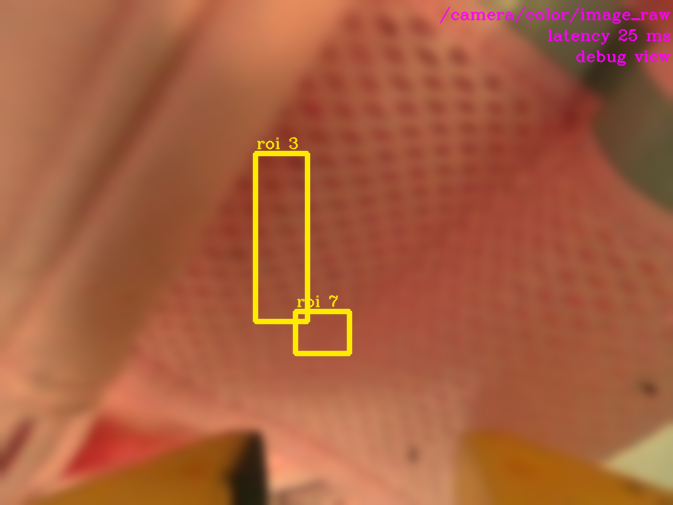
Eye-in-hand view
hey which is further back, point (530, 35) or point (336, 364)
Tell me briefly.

Point (336, 364) lies farther out.

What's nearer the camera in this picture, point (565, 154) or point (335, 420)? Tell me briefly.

Point (565, 154) is nearer the lens.

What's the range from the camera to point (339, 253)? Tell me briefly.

Point (339, 253) sits about 9.5 cm away.

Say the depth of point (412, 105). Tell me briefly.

The depth is 8.2 cm.

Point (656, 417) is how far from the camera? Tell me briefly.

Somewhere near 9.6 cm.

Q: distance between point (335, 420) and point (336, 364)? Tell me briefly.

About 0.9 cm.

